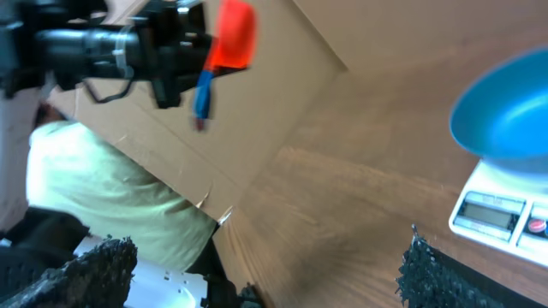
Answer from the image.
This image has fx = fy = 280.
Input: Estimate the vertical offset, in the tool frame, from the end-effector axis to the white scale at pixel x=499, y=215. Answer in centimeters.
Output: Down by 13.8 cm
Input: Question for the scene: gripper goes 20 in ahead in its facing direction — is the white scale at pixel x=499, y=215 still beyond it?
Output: Nope
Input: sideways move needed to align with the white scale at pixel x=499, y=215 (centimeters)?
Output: Right by 27.6 cm
